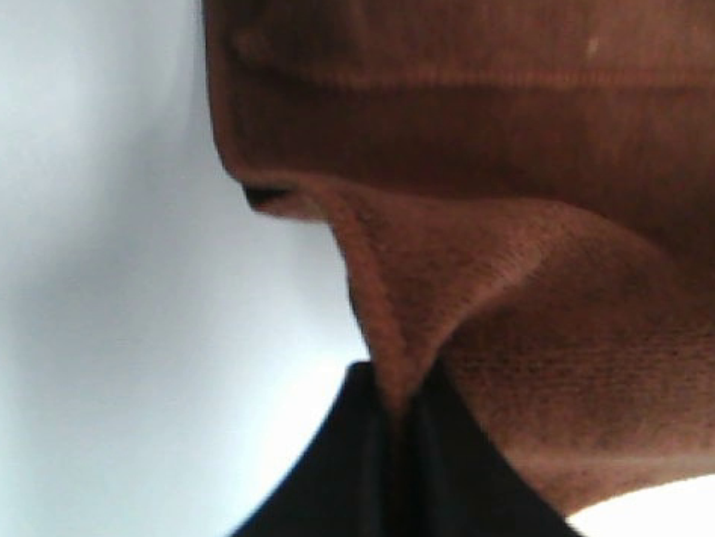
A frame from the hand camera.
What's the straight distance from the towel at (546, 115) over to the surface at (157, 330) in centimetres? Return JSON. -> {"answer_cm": 11}
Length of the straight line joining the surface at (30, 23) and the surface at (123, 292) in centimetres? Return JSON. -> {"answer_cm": 6}
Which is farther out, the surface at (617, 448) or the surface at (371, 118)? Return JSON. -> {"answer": "surface at (371, 118)"}
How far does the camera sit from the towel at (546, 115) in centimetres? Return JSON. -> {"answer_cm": 19}
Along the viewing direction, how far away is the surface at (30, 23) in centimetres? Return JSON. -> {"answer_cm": 16}
